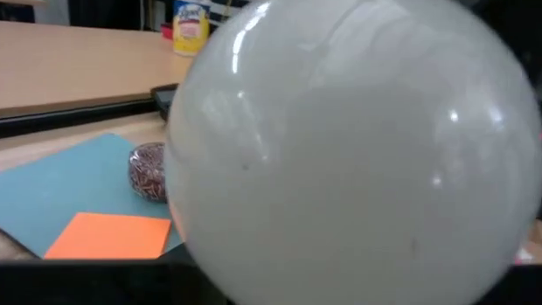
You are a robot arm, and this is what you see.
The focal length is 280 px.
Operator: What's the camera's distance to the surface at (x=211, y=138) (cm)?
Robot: Roughly 6.1 cm.
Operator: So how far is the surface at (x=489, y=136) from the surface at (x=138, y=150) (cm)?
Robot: Roughly 27.8 cm.
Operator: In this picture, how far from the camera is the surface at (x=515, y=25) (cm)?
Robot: Roughly 9.0 cm.
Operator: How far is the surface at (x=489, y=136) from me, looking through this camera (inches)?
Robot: Roughly 2.0 in.
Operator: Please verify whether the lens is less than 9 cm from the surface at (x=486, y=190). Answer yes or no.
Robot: Yes.
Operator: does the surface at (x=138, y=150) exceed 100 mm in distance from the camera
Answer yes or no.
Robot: Yes.
